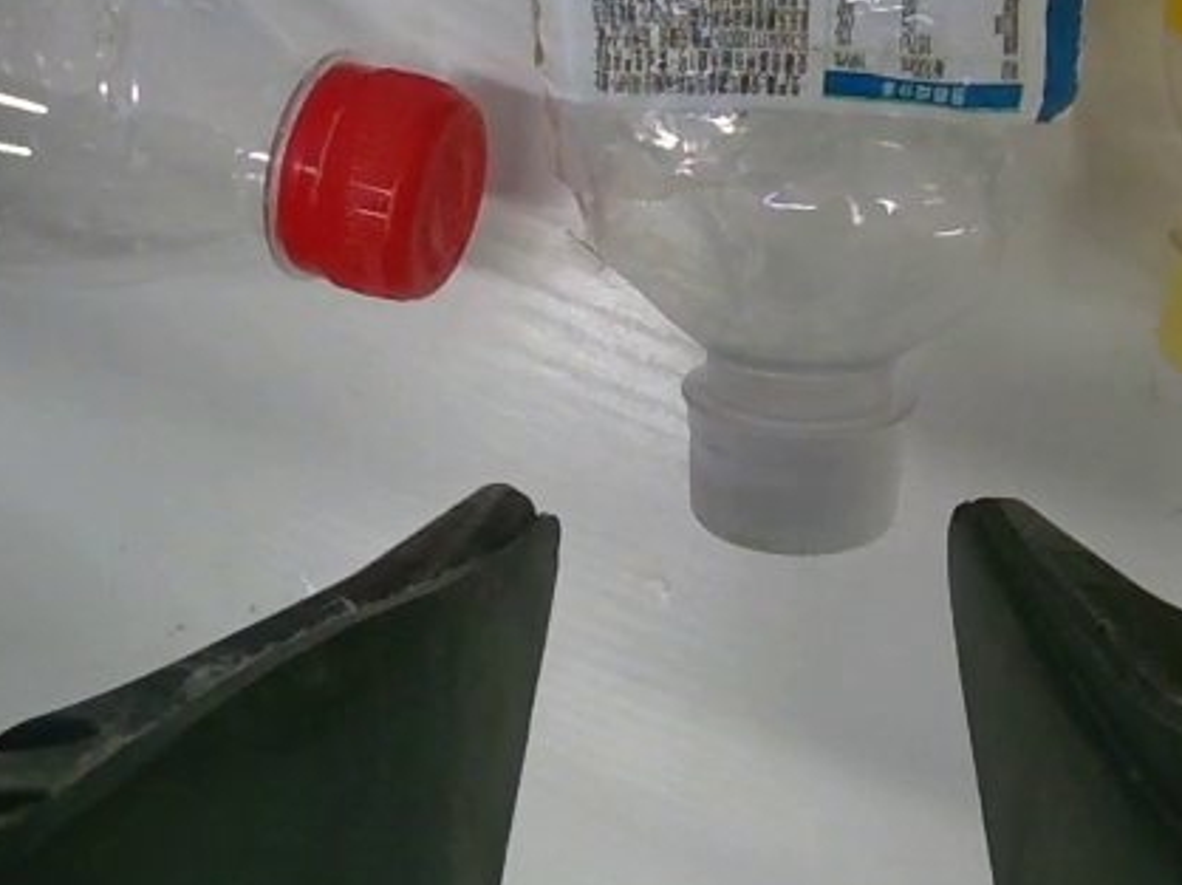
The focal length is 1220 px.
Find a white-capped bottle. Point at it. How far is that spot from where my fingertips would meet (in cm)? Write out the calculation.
Where the fingertips would meet: at (745, 517), depth ≈ 14.9 cm
White-capped bottle: at (807, 176), depth ≈ 13.7 cm
Forward = object depth - fingertip depth = 13.7 - 14.9 = -1.2 cm
Right of the fingertips ≈ 0.7 cm
Down from the fingertips ≈ -4.0 cm
Straight-line distance = sqrt(forward^2 + right^2 + down^2) = sqrt((-1.2)^2 + 0.7^2 + (-4.0)^2) = 4.2 cm
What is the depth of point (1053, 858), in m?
0.099
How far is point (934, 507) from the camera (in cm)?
21.1
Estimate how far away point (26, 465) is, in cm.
23.4
